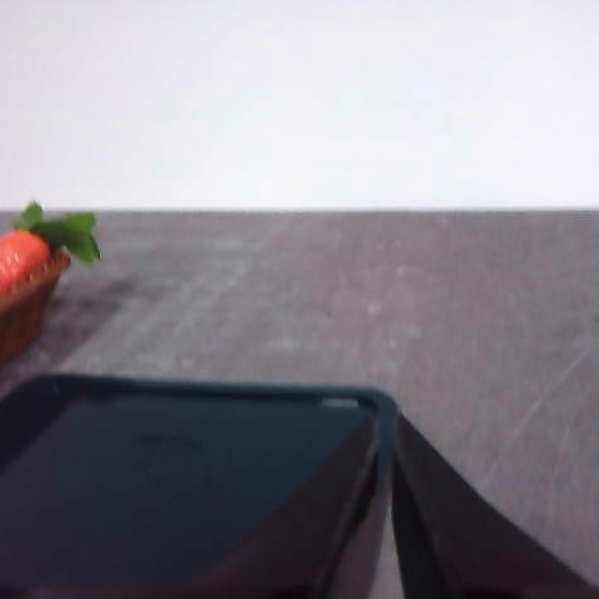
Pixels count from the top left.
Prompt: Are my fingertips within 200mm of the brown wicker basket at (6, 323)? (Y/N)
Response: N

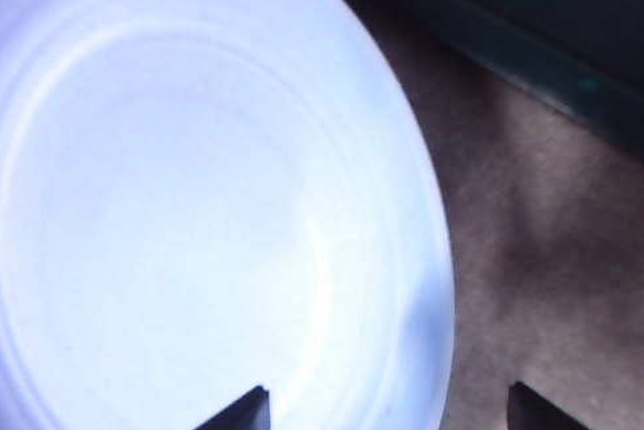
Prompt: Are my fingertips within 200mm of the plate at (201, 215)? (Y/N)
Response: Y

